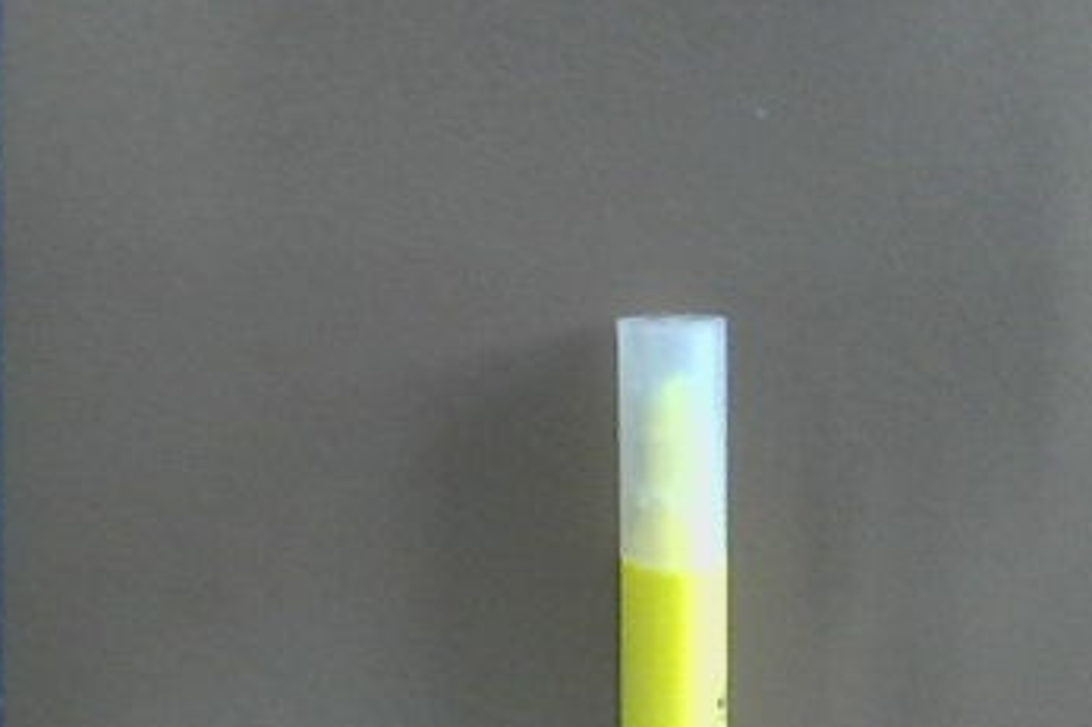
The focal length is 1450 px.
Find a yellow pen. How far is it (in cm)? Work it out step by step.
Location: (671, 590)
Endpoints: (621, 720), (725, 720)
Size in pixels = 725 − 621 = 104 px
Physical size ≈ 1.5 cm
Distance = focal length × physical size ÷ size in pixels = 1450 × 1.5 ÷ 104 = 20.9 cm
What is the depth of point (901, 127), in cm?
21.6
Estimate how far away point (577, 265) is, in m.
0.22
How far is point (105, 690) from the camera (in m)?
0.22
